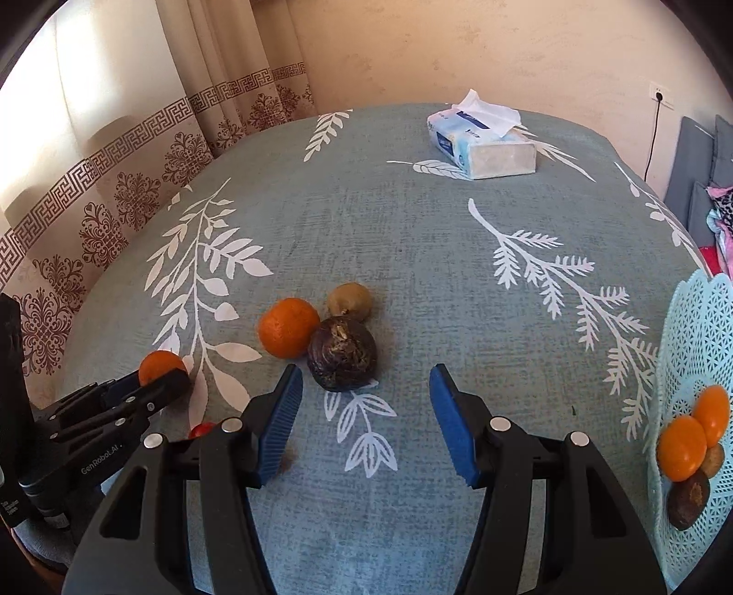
### If this photo were mirrored horizontally, would the small brown kiwi-like fruit at (x=349, y=300) appear to the right or left of the tissue pack?
right

### Tapping the tissue pack on its left side as the camera sees it: will that move the tissue pack away from the dark brown round fruit at (x=342, y=350)?
yes

